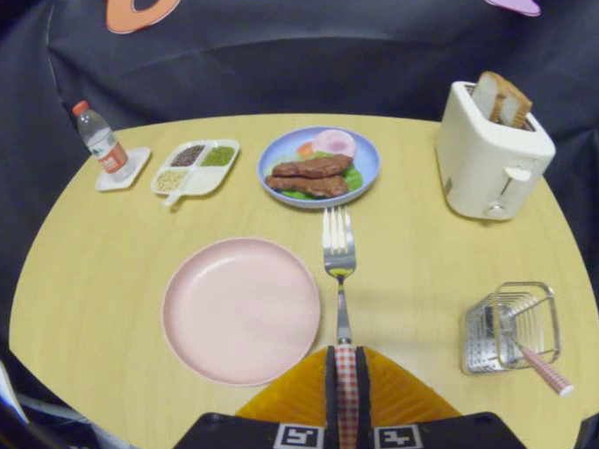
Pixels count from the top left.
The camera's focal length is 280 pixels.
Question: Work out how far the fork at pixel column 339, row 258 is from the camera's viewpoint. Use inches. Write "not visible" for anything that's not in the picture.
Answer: 7.7 in

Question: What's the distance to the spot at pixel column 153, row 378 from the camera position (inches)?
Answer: 10.6 in

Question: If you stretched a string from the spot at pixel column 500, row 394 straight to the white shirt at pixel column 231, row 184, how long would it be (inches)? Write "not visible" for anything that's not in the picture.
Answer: not visible

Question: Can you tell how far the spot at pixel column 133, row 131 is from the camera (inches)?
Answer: 27.5 in

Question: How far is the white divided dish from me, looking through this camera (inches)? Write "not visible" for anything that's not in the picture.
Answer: 19.8 in

